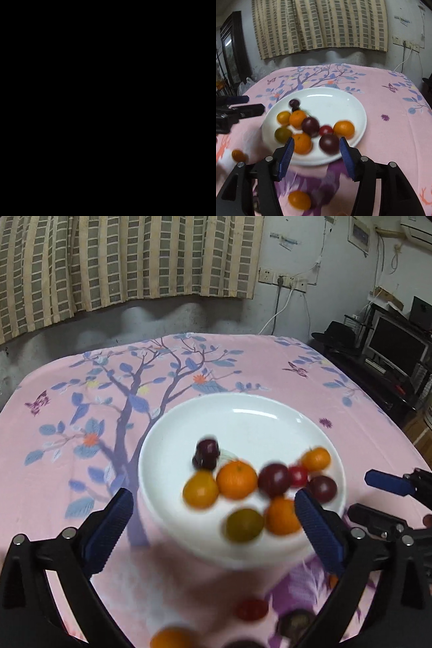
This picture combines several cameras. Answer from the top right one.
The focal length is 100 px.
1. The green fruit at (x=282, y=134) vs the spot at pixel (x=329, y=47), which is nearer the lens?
Going with the green fruit at (x=282, y=134).
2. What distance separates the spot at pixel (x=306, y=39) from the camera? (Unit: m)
Its depth is about 0.731 meters.
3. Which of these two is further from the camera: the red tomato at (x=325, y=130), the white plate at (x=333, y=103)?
The white plate is the more distant one.
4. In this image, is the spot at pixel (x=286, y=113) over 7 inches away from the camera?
yes
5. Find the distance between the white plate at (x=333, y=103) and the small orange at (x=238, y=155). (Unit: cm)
Around 29.7 centimeters.
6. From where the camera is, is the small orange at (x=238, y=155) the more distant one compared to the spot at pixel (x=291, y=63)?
no
